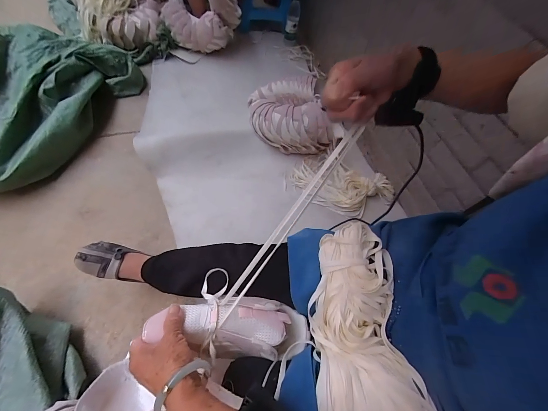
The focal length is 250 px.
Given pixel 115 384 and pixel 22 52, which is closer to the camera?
pixel 115 384

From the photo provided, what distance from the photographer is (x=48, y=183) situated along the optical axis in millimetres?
883

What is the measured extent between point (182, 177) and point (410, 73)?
30.58 inches

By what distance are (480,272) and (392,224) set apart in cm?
19.2

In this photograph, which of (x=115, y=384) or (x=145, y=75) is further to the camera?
(x=145, y=75)

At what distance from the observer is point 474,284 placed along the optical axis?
25.5 centimetres

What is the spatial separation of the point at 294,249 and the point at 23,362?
2.070 ft

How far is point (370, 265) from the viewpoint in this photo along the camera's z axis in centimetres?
38.3

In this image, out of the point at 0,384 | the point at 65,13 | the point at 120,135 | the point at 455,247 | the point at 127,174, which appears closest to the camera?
the point at 455,247

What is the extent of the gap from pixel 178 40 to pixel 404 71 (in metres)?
1.339

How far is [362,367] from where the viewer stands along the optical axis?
1.094 feet

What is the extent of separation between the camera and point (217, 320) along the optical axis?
361mm

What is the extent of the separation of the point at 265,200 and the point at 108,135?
0.707 meters

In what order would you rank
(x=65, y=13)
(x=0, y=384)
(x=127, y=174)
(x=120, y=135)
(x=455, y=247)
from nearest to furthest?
(x=455, y=247) < (x=0, y=384) < (x=127, y=174) < (x=120, y=135) < (x=65, y=13)

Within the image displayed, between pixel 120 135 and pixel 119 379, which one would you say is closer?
pixel 119 379

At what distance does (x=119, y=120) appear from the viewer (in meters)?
1.081

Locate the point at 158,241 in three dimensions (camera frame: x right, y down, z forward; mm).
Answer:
(-365, 116, 793)

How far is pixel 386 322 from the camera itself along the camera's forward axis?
0.363 meters

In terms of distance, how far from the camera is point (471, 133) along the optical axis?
593 mm

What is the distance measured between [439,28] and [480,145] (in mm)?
577

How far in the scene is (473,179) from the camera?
646mm

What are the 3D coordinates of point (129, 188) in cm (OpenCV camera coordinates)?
(-51.1, -6.2, 88.2)

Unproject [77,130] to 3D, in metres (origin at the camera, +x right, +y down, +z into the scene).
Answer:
(-0.739, -0.283, 0.939)
